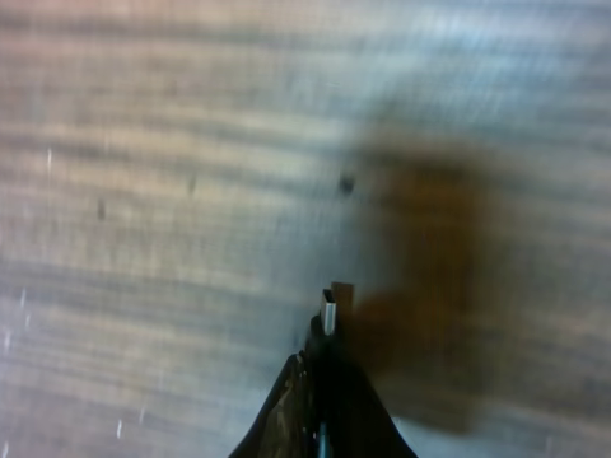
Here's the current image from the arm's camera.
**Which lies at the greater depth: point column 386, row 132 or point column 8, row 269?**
point column 8, row 269

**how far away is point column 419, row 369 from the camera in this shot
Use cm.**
9.3 centimeters

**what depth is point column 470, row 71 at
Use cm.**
8.2 centimeters

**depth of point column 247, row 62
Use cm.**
9.4 centimeters

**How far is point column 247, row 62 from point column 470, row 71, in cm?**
4.9 centimeters

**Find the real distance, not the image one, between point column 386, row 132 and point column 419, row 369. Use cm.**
5.4 centimeters

